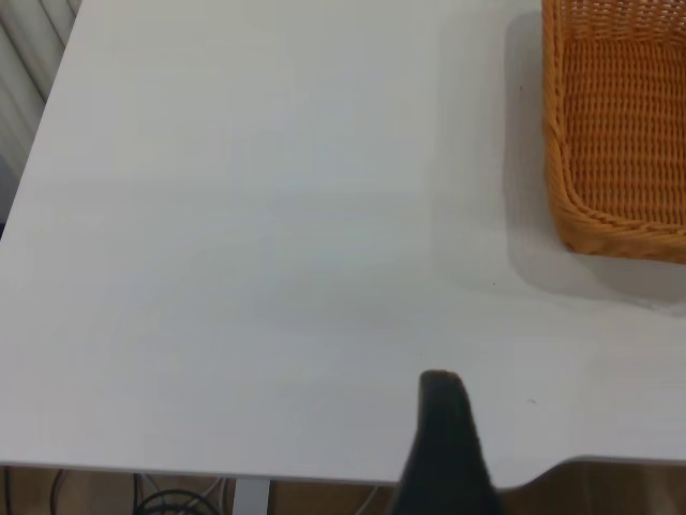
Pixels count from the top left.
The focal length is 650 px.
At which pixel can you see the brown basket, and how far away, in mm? (622, 129), 577 mm
